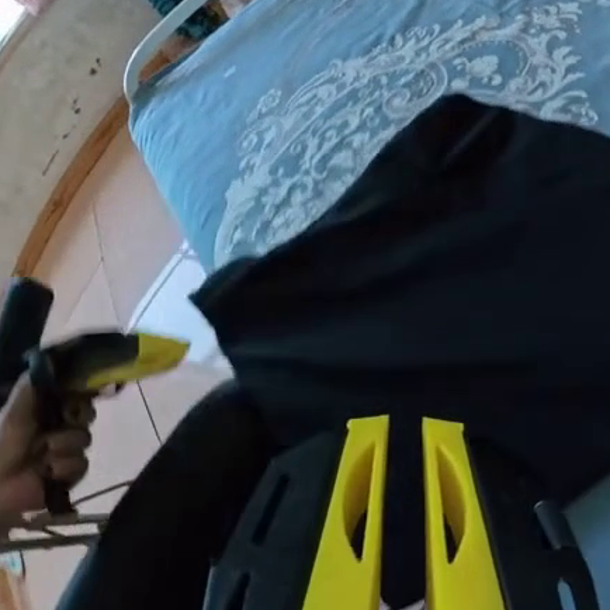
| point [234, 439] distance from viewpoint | 35.0 centimetres |
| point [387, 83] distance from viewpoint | 46.3 centimetres |
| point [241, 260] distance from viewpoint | 39.2 centimetres |
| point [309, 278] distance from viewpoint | 35.1 centimetres |
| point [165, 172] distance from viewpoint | 68.3 centimetres |
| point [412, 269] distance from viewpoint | 31.2 centimetres |
